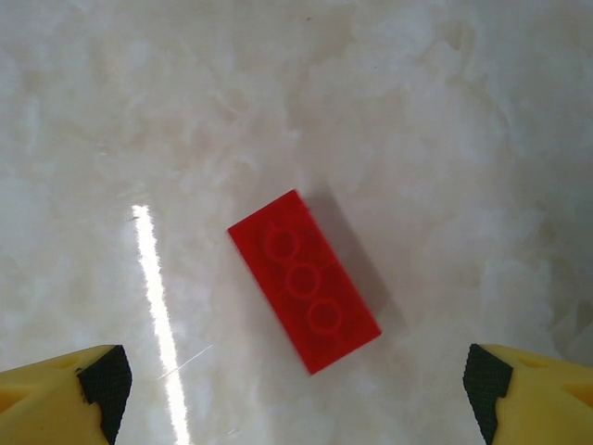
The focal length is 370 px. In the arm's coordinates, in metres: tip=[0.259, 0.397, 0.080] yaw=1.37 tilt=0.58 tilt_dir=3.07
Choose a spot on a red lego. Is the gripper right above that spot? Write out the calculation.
Red lego: pixel (326, 319)
Where the gripper would land: (308, 335)
Gap right in the picture ~ 0.007 m
Gap up in the picture ~ 0.006 m
Picture right, in the arm's axes = (cos(yaw), sin(yaw)) = (cos(1.37), sin(1.37)) = (0.199, 0.980)
Picture up, in the arm's axes = (-sin(yaw), cos(yaw)) = (-0.980, 0.199)
Move = gap right * picture right + gap up * picture up = 0.007 * (0.199, 0.980) + 0.006 * (-0.980, 0.199) = (-0.004, 0.008) m
New position = tip + move = (0.259, 0.397) + (-0.004, 0.008) = (0.255, 0.405) m
Distance to move = sqrt((-0.004)**2 + 0.008**2) = 0.009 m
Lined up (within 0.02 m)? 0.009 < 0.02, so yes
